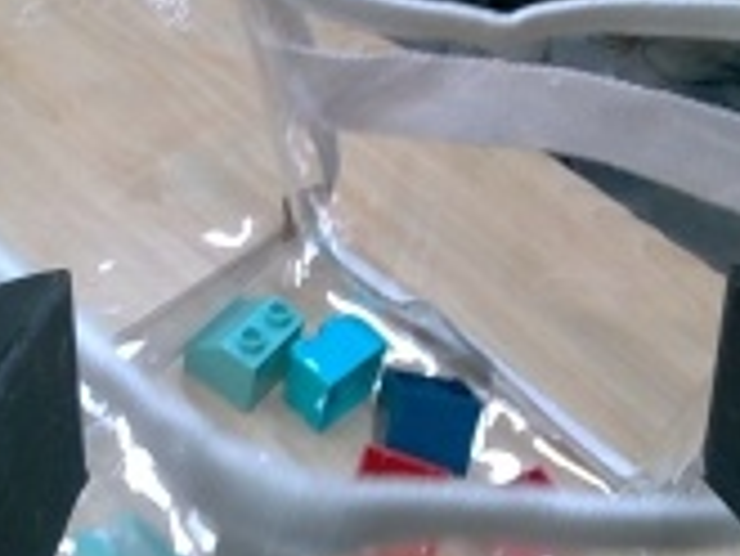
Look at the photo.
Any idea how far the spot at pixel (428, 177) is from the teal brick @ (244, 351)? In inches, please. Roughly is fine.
Approximately 6 inches.
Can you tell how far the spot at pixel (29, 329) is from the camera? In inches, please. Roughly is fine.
Approximately 3 inches.
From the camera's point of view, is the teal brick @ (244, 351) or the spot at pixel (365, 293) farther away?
The spot at pixel (365, 293).
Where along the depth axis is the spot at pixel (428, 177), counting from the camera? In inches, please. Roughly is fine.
Approximately 18 inches.
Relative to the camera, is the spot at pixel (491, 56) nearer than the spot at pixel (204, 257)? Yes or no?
Yes.
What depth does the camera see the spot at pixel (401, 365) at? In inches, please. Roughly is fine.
Approximately 15 inches.
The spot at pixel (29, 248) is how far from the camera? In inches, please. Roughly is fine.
Approximately 15 inches.
